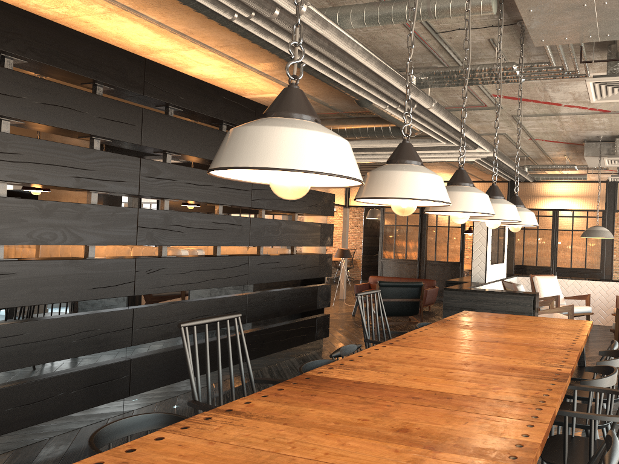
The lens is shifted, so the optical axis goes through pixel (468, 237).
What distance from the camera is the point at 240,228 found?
4.89 meters

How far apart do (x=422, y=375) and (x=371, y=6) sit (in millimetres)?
2373

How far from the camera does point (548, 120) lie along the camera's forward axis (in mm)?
6782

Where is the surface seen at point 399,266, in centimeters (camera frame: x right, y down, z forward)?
(-171, 71, 1232)

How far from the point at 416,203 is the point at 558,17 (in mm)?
1976

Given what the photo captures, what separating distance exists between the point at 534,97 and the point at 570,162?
178 inches

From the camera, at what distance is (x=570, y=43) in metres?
3.59

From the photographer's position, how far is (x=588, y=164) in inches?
345

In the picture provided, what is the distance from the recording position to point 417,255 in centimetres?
1219

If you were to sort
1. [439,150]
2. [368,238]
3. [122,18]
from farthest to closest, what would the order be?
[368,238] → [439,150] → [122,18]

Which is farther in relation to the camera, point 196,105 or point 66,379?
point 196,105

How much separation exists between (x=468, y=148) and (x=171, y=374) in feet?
14.4

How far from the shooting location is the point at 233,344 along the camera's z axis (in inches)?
191

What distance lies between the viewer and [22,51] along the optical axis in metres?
3.09

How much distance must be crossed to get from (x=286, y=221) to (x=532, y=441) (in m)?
4.61

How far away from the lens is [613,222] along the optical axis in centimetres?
983

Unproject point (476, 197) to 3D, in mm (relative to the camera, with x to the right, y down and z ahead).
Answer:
(36, -189, 2387)

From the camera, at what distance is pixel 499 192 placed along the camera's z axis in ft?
10.2

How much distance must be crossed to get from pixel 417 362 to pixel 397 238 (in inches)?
390

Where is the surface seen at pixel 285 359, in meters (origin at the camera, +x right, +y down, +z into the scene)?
(-2.08, 1.39, 5.71)

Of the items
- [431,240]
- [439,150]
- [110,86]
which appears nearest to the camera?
[110,86]

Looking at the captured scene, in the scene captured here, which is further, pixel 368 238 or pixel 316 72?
pixel 368 238

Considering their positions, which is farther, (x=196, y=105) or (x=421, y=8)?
(x=196, y=105)
